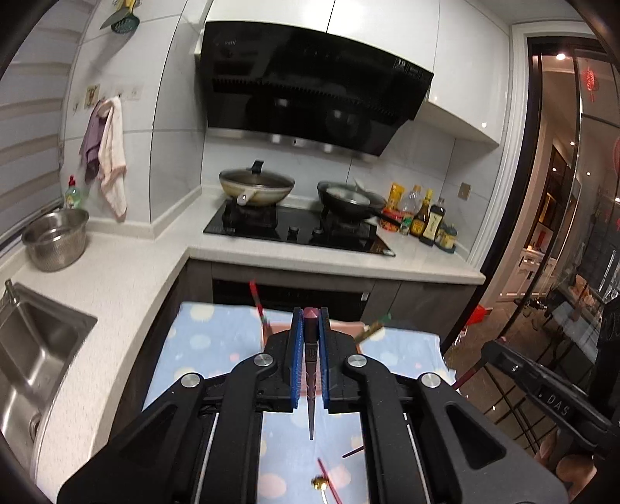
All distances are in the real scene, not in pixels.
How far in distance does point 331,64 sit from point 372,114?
0.336 m

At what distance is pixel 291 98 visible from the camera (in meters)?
0.882

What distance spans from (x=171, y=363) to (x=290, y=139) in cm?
104.8

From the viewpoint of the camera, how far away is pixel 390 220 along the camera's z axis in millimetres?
817

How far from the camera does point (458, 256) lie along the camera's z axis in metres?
1.157

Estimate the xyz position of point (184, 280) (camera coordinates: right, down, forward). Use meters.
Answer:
(-0.429, 0.098, 0.725)

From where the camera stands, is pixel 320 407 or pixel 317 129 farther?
pixel 317 129

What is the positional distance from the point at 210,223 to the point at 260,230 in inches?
7.87

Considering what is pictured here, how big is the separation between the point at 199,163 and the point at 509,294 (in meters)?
3.728

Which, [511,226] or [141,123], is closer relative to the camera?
[141,123]

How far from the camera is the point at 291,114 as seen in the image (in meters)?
0.957

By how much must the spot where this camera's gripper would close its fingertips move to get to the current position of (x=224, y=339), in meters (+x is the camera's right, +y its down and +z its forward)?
(-0.192, 0.160, 0.352)

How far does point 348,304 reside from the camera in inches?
35.94

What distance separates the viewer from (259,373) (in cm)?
7.0

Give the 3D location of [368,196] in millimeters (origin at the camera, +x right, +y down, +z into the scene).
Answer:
(252, -240, 1005)

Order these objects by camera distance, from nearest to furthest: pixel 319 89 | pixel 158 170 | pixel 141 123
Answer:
pixel 141 123 < pixel 158 170 < pixel 319 89

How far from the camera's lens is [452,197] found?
1.265 m

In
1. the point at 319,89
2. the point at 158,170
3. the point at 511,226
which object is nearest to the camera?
the point at 158,170

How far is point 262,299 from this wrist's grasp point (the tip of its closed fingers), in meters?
0.756

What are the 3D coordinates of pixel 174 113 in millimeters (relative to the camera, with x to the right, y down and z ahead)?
(-472, -482, 628)

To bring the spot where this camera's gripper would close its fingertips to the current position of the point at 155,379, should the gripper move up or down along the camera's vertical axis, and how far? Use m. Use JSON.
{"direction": "down", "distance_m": 0.211}

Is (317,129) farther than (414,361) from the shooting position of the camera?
Yes

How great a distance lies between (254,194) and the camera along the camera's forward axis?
811 millimetres

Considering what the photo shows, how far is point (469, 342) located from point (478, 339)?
182mm

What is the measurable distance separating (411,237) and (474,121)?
0.727 m

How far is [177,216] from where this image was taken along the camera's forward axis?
861mm

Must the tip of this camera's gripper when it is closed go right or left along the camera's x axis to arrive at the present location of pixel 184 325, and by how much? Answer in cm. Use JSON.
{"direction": "left", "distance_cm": 29.7}
